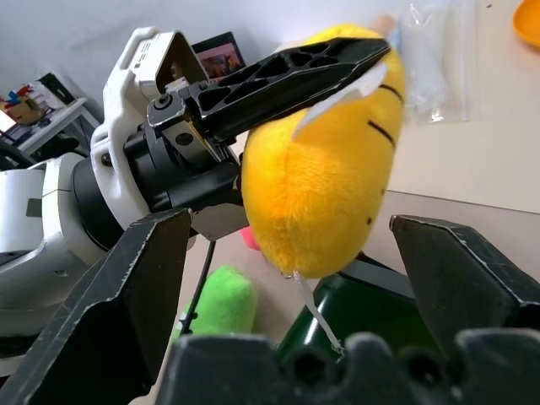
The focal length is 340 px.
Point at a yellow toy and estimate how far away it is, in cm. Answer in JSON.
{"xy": [314, 179], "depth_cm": 10.0}
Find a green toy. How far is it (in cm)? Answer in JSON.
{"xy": [225, 308], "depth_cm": 27.1}
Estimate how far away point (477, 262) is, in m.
0.067
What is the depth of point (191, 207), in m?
0.139
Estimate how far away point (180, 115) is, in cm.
11.1
